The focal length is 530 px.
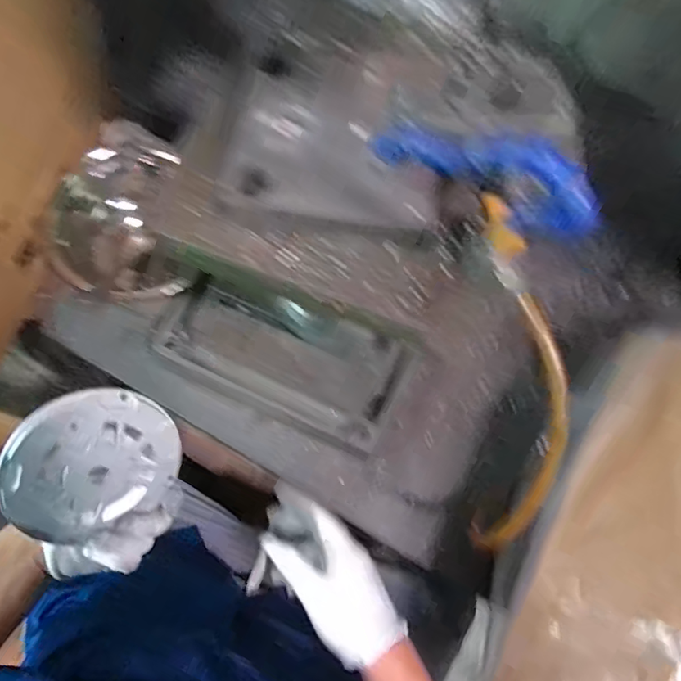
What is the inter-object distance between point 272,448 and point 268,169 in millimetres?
372

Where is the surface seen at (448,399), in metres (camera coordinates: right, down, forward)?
(0.141, 0.087, 0.731)

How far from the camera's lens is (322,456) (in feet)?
2.117

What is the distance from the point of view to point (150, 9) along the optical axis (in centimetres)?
82.4

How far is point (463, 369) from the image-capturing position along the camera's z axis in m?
0.743

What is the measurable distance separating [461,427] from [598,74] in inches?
28.06

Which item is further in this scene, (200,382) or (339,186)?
(200,382)

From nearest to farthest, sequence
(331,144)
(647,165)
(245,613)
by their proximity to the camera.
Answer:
(331,144) → (245,613) → (647,165)

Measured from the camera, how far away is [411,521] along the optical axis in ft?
2.163

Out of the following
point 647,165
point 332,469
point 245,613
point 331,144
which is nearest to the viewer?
point 331,144

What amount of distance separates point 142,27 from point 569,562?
35.46 inches

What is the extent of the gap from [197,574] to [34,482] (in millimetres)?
250

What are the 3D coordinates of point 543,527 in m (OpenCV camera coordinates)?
(0.197, 0.189, 0.530)

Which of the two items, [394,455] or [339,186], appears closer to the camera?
[339,186]

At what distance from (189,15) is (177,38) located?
34mm

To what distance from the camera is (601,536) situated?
49.3 centimetres

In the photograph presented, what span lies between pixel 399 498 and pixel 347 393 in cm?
15.6

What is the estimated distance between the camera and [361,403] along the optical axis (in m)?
0.640

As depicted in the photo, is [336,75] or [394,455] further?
[394,455]

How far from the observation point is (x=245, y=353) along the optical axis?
26.40 inches

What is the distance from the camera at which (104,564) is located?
0.396 m

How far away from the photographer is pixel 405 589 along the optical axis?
2.153 feet

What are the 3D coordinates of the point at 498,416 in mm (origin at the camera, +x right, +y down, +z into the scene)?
(200, 106, 717)
